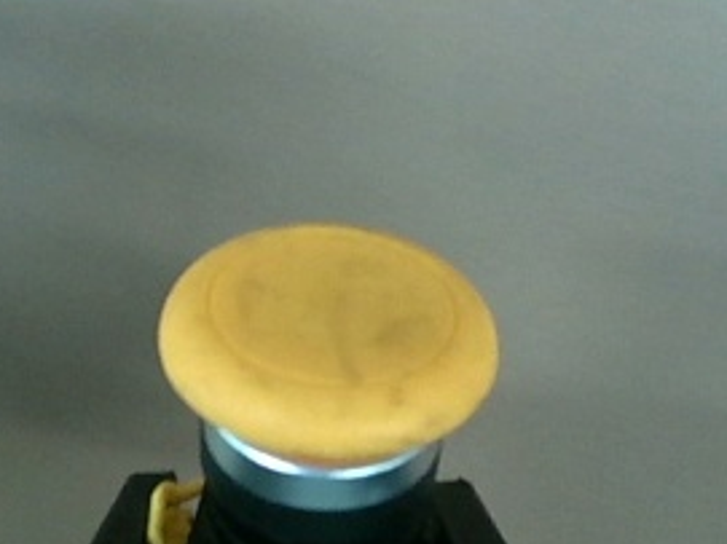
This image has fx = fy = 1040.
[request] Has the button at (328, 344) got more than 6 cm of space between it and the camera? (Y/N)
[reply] Y
